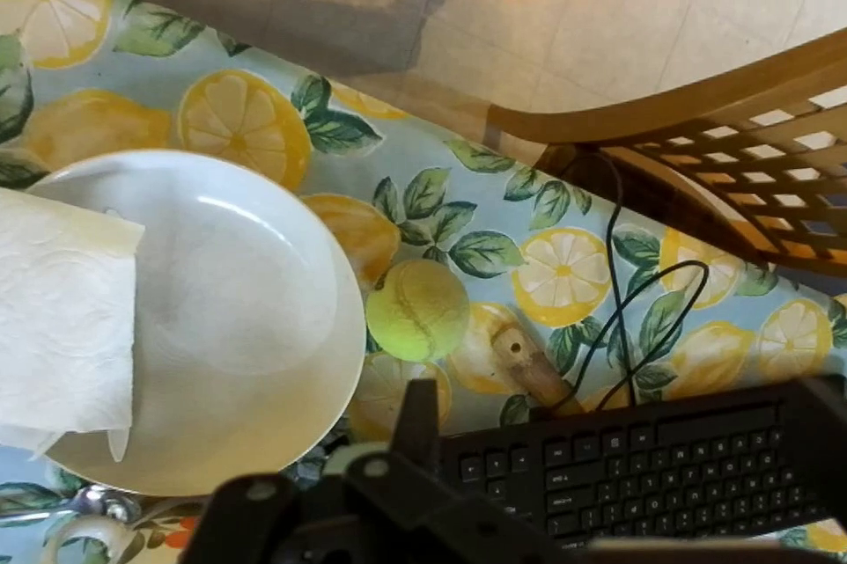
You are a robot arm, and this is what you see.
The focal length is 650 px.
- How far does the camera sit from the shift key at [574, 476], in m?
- 0.488m, roughly.
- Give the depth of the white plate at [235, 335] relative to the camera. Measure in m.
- That's 0.420m.
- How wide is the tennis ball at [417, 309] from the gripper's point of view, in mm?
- 72mm
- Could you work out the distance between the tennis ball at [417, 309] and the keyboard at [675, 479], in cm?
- ~25.0cm
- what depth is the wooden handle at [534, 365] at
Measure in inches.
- It's 19.1in away.
